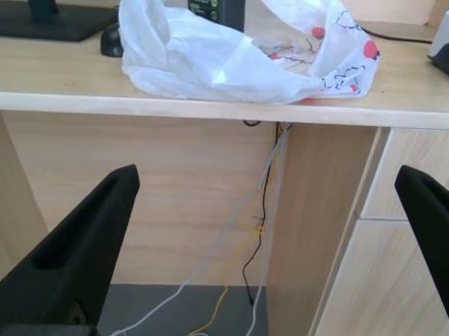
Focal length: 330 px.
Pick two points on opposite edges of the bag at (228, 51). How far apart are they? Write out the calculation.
Physical size: about 29.0 cm
Edges: (124, 51), (378, 51)
Size in the image = 378 - 124 = 254 px
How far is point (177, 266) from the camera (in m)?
1.17
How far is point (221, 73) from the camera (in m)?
0.25
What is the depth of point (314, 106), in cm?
32.8
